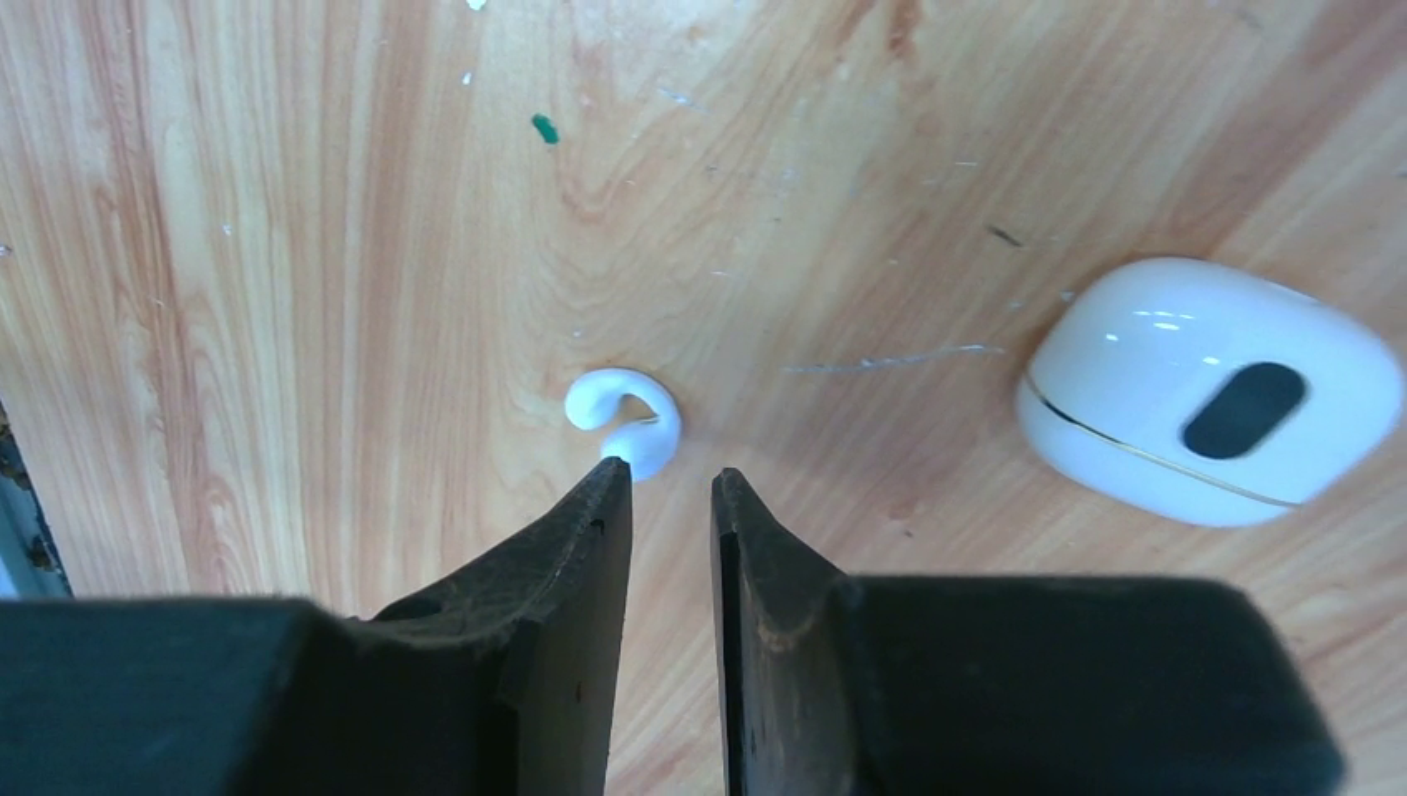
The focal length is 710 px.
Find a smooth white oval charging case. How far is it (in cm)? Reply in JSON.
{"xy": [1208, 393], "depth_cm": 11.3}
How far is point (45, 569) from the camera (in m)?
0.31
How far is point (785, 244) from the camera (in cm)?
13.9
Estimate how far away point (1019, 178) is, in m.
0.12
